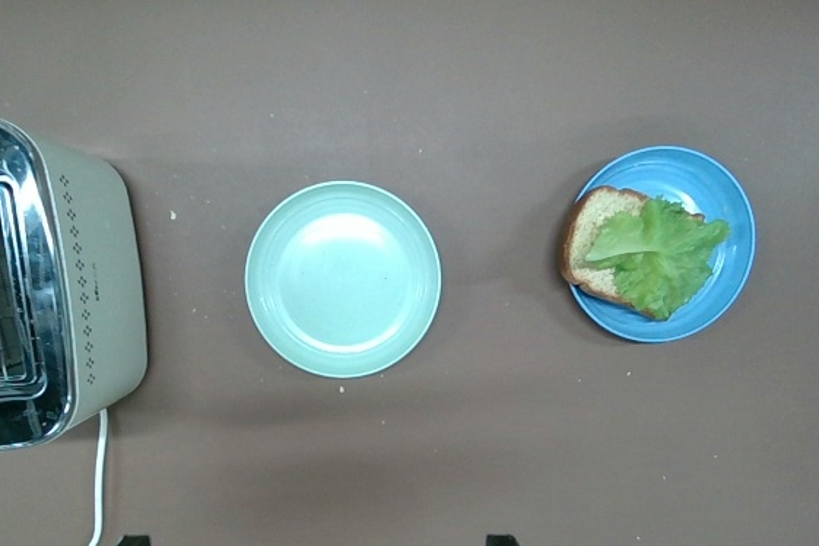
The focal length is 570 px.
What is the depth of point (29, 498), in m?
0.62
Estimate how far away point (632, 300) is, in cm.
56.3
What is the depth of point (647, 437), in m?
0.62
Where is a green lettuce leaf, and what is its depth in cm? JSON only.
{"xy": [659, 250], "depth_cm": 53.8}
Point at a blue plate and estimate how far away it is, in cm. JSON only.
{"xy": [681, 174], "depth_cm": 57.6}
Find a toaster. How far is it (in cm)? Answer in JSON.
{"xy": [28, 213], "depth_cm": 40.6}
